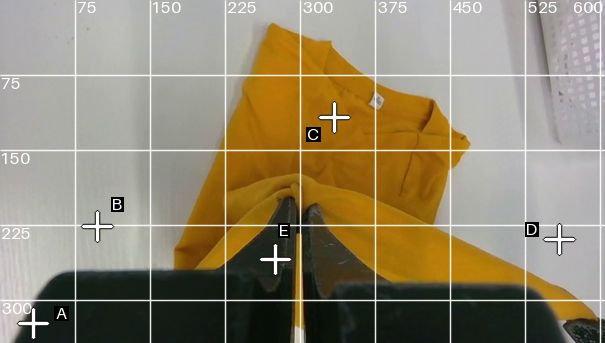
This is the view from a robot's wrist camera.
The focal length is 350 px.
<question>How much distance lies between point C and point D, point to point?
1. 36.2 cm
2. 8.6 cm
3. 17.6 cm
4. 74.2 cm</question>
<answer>1.</answer>
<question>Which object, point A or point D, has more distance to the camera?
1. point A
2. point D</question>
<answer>2.</answer>
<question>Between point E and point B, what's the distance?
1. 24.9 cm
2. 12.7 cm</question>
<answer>1.</answer>
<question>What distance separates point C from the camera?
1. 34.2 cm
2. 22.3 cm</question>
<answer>1.</answer>
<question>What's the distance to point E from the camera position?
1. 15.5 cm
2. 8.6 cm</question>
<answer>2.</answer>
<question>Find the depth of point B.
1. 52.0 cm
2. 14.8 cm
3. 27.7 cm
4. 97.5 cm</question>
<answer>3.</answer>
